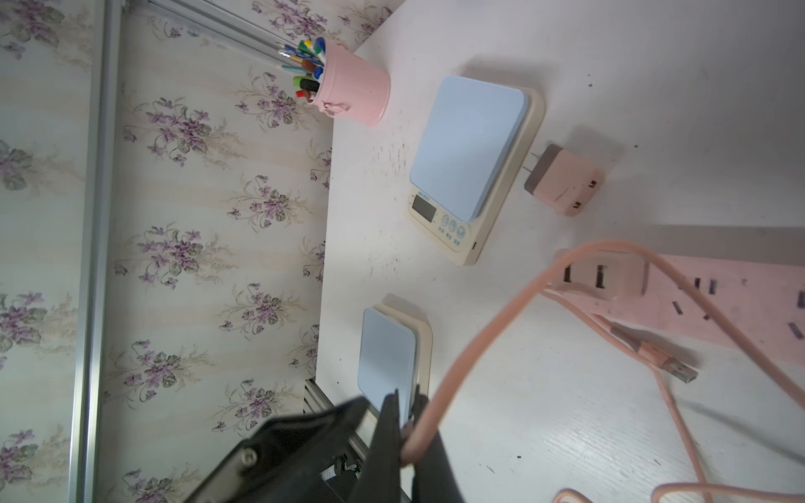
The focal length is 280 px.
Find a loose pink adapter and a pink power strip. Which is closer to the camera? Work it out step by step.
Loose pink adapter: pixel (566, 180), depth ≈ 22.4 cm
Pink power strip: pixel (718, 301), depth ≈ 15.6 cm
Compare the depths: 15.6 < 22.4
Closer to the camera: pink power strip
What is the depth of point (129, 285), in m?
0.522
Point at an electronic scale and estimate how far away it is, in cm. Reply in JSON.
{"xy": [468, 147], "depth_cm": 29.7}
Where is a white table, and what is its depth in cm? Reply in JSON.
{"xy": [610, 435], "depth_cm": 21.5}
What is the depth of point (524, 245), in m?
0.278
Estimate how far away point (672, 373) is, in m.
0.180
